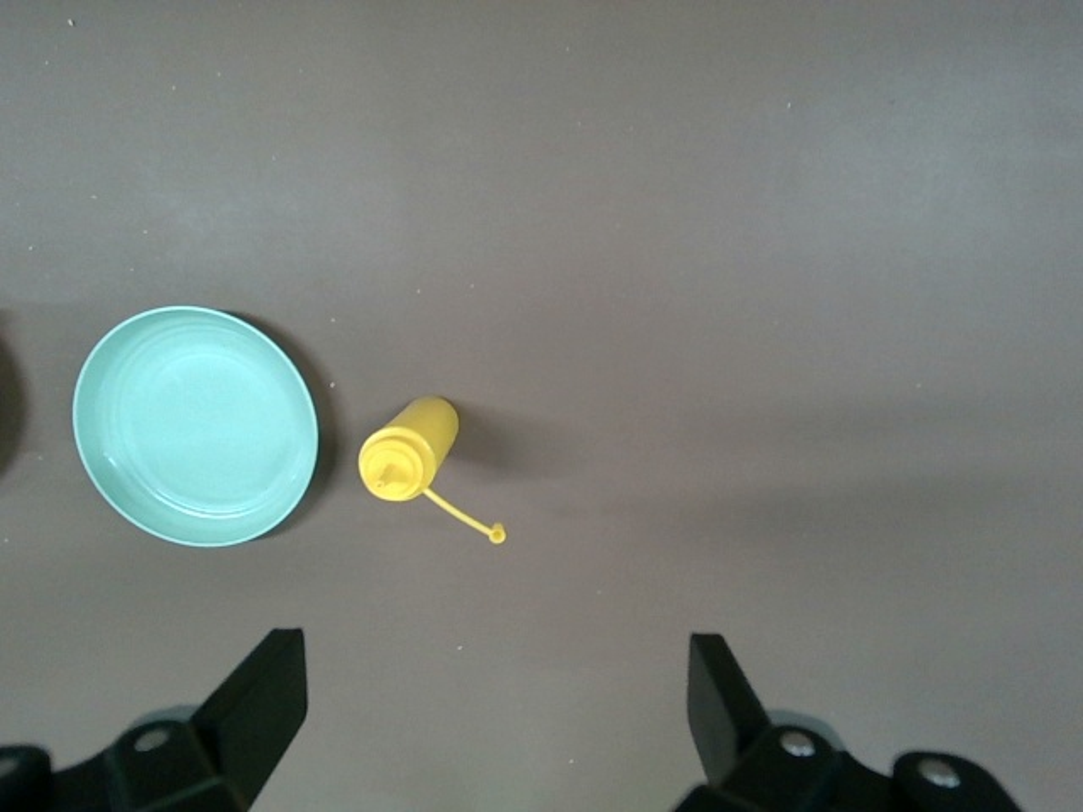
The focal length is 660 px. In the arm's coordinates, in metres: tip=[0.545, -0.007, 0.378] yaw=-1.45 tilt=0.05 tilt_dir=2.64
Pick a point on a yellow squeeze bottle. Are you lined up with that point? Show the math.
Yellow squeeze bottle: at (400, 457)
Spot straight below the gripper: (541, 409)
Error right in the picture ≈ -0.081 m
Error up in the picture ≈ -0.004 m
Picture right, in the arm's axes = (cos(yaw), sin(yaw)) = (cos(-1.45), sin(-1.45)) = (0.121, -0.993)
Picture up, in the arm's axes = (-sin(yaw), cos(yaw)) = (0.993, 0.121)
Move = error right × picture right + error up × picture up = -0.081 × (0.121, -0.993) + (-0.004) × (0.993, 0.121) = (-0.014, 0.080) m
Goal = tip + move = (0.545, -0.007) + (-0.014, 0.080) = (0.531, 0.073) m
Length of the move = √((-0.014)² + 0.080²) = 0.081 m
Lined up (within 0.02 m)? 0.081 ≥ 0.02, so no
